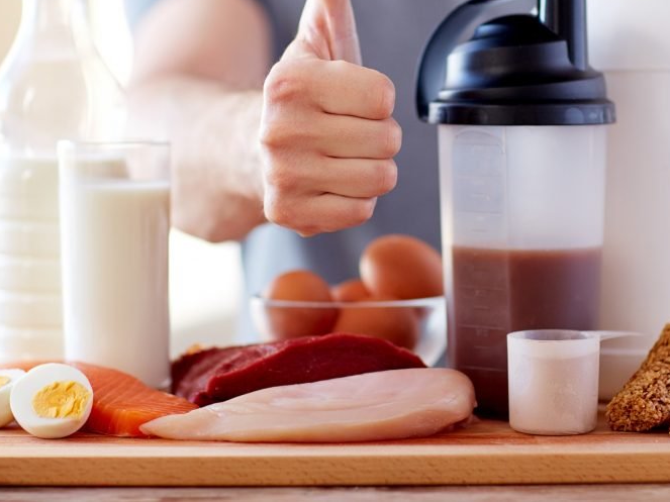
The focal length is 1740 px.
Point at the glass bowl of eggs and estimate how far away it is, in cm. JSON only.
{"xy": [363, 300], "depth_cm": 99.8}
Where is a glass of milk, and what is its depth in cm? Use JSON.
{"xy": [117, 255], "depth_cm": 94.0}
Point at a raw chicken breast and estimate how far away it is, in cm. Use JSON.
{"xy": [335, 409], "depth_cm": 84.5}
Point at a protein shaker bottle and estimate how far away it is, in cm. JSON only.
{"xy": [515, 171], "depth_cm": 88.3}
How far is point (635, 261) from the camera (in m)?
0.93
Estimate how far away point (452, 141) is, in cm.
90.4
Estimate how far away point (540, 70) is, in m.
0.87
